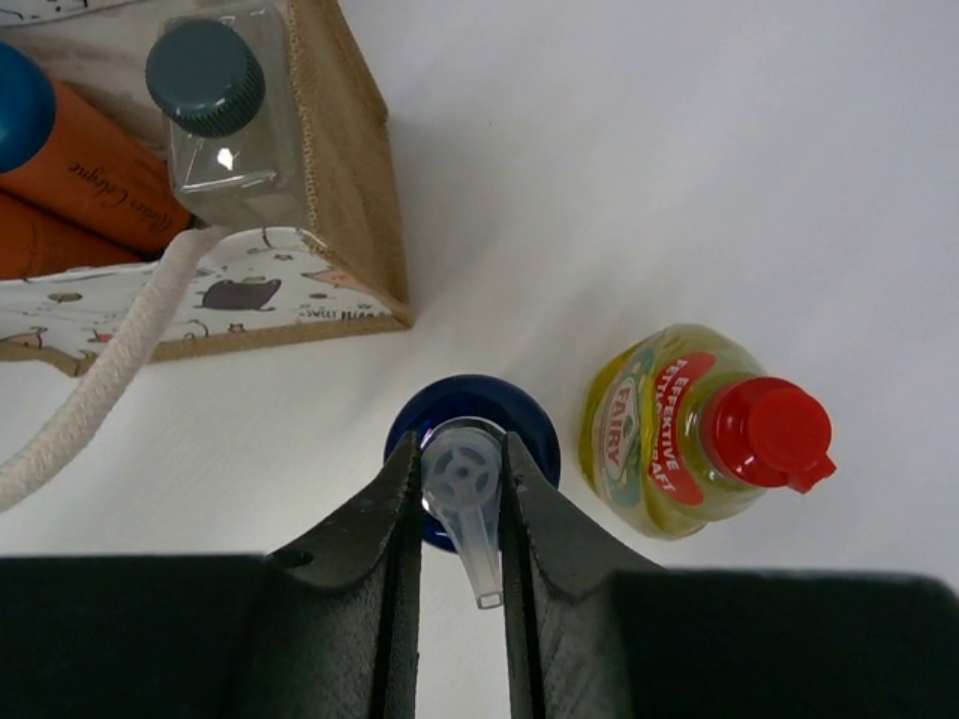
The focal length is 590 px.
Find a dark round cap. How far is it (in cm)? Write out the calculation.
Pixel: (204, 75)
Edge pixels: (165, 114), (246, 44)
Size in the image = √((246 − 165)² + (114 − 44)²) = 107 px
True size ≈ 3.5 cm
Depth = focal length × true size / size in the image = 590 × 3.5 / 107 = 19.3 cm
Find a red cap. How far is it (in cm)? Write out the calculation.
Pixel: (767, 430)
Edge pixels: (764, 485), (778, 380)
Size in the image = √((778 − 764)² + (485 − 380)²) = 106 px
True size ≈ 2.8 cm
Depth = focal length × true size / size in the image = 590 × 2.8 / 106 = 15.6 cm
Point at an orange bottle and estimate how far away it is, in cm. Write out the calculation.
Pixel: (71, 164)
Edge pixels: (39, 205), (105, 118)
Size in the image = √((105 − 39)² + (205 − 118)²) = 109 px
True size ≈ 5.2 cm
Depth = focal length × true size / size in the image = 590 × 5.2 / 109 = 28.1 cm
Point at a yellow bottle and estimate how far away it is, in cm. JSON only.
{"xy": [691, 430], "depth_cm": 17.2}
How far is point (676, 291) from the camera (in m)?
0.35
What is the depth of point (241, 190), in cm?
20.4
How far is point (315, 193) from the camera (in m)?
0.21
